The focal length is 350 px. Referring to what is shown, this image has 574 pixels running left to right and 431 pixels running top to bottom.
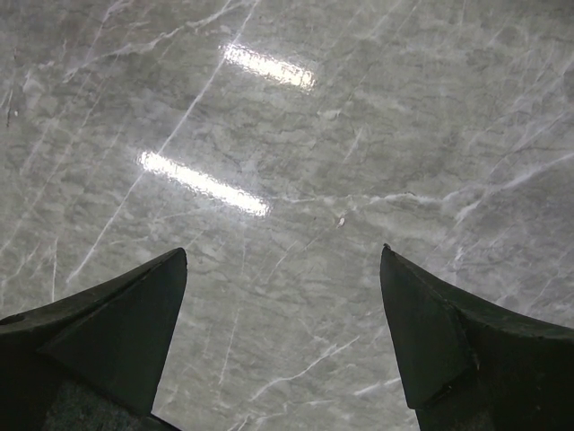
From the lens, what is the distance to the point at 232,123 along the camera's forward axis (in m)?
0.286

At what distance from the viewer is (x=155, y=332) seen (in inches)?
4.59

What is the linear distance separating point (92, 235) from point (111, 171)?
71 millimetres

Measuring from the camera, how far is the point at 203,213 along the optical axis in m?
0.310

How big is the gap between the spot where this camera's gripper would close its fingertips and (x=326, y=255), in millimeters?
146

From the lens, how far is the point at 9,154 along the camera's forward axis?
352 millimetres

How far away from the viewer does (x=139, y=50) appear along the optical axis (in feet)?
0.962

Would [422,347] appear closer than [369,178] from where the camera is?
Yes

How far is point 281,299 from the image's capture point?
30.9cm

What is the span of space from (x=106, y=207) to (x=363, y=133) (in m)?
0.249

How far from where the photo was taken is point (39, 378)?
0.065m

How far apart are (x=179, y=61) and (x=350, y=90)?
14.2 cm

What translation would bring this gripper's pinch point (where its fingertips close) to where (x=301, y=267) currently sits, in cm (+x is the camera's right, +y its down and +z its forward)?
(1.2, 2.7, 14.9)

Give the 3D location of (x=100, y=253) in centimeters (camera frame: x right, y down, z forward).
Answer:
(-19.3, 4.0, 34.9)

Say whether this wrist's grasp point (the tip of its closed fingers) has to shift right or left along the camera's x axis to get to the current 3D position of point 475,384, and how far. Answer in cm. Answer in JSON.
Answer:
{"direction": "right", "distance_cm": 4.2}

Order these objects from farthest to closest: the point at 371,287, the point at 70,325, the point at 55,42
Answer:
1. the point at 55,42
2. the point at 371,287
3. the point at 70,325

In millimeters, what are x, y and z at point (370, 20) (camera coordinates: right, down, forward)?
(54, -136, 246)

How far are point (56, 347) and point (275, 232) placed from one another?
0.230 metres

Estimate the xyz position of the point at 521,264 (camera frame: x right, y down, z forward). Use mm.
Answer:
(166, 37, 255)

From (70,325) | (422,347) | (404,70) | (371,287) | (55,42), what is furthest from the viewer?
(55,42)

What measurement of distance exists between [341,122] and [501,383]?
226 millimetres

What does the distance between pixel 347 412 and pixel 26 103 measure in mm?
417

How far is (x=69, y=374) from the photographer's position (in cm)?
7.4

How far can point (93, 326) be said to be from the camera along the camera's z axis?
3.22 inches

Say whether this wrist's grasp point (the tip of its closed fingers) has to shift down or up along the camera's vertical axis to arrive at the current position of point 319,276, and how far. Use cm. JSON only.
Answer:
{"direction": "down", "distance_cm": 3.4}

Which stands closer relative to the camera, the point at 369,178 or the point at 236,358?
the point at 369,178

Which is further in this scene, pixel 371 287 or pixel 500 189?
pixel 371 287
